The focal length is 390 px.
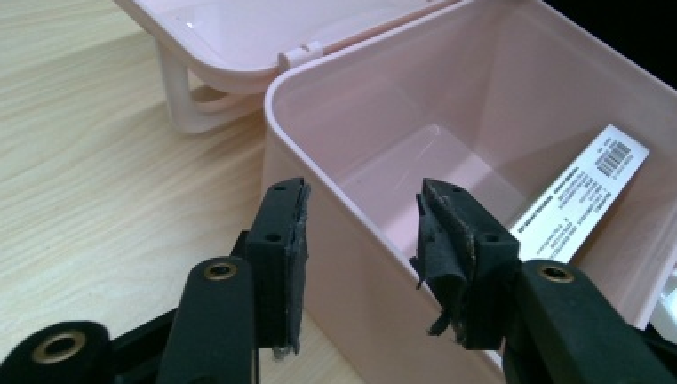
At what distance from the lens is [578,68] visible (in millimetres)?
252

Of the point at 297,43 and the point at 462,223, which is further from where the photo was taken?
the point at 297,43

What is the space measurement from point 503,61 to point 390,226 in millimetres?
146

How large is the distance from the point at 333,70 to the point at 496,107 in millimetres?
178

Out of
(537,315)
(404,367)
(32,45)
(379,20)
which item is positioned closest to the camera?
(537,315)

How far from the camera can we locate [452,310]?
0.084 meters

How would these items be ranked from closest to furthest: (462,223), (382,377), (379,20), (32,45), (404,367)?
(462,223)
(404,367)
(382,377)
(379,20)
(32,45)

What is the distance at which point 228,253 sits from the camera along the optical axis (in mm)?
245

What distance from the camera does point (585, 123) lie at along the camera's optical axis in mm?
264

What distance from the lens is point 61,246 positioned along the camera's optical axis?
223 mm

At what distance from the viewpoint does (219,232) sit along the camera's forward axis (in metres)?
0.251

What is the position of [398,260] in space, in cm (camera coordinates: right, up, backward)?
(2.0, -2.2, -12.7)

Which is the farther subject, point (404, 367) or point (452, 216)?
point (404, 367)

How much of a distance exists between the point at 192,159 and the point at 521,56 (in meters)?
0.244

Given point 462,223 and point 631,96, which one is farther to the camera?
point 631,96

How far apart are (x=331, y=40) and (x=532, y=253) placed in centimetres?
14.1

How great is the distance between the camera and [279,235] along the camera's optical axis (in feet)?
0.256

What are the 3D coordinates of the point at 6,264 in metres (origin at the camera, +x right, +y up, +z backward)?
(-0.188, -0.041, -0.212)

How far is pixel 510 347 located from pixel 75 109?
0.316m

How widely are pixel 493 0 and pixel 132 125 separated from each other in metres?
0.265

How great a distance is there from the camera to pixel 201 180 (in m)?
0.268

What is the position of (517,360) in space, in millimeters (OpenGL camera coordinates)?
(33, -31, -72)

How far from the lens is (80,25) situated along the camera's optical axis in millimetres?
324
